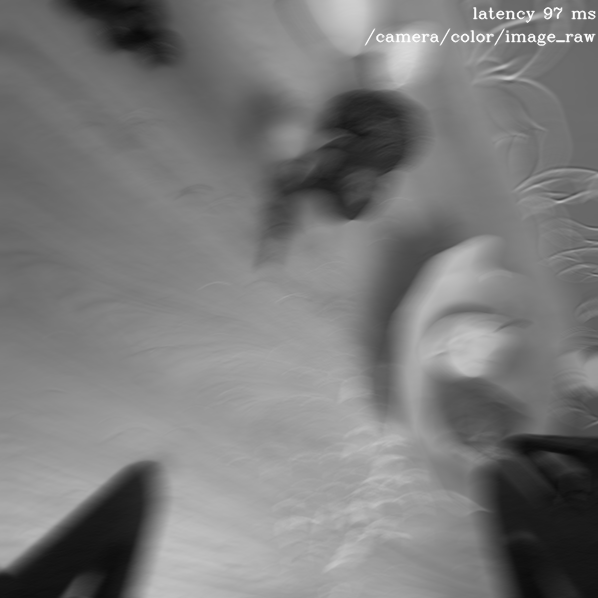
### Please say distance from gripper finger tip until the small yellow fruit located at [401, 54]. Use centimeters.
The gap is 33.1 cm.

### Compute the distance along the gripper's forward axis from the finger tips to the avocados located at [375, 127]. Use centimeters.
Still 23.4 cm.

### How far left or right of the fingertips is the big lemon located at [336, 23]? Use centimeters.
About 1.8 cm to the right, I think.

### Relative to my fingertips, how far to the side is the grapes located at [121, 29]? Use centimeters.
Looks like 10.4 cm to the left.

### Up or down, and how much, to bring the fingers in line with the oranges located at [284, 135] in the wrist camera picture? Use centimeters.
Approximately 7.2 cm up.

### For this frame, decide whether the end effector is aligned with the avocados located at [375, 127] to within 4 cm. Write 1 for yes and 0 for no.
0

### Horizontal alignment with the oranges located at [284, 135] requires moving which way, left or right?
The answer is left.

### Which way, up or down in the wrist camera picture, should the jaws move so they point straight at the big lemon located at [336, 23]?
Up, in the camera frame.

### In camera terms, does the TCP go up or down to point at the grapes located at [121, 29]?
I'd say up.

